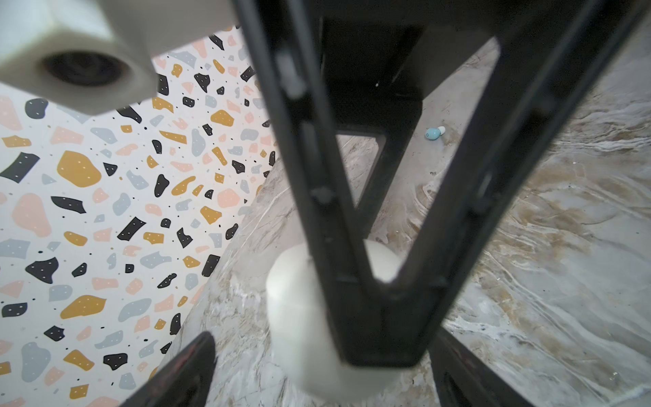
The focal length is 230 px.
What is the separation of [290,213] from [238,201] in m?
0.24

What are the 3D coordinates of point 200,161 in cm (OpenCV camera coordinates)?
(-32.2, -10.1, 58.4)

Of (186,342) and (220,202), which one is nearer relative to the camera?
(186,342)

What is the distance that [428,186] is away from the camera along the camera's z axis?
1.064 ft

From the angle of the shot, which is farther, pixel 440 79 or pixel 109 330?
pixel 109 330

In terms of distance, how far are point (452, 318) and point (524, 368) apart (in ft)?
0.19

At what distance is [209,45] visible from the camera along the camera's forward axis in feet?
1.98

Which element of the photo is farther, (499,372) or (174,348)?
(174,348)

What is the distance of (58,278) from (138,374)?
0.25 m

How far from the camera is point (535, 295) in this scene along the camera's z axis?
19.8 cm

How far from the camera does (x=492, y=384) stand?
0.207 ft

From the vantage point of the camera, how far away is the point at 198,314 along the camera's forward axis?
0.49m

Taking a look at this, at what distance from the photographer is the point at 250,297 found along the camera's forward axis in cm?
41.8

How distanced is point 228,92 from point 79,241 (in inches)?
18.12

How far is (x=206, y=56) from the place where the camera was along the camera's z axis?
23.60 inches

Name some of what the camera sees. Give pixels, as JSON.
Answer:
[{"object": "light blue earbud", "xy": [434, 132]}]

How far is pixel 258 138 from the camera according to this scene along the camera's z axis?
69.9 centimetres

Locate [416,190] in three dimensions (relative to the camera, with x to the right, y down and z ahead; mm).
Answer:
(131, -16, 332)
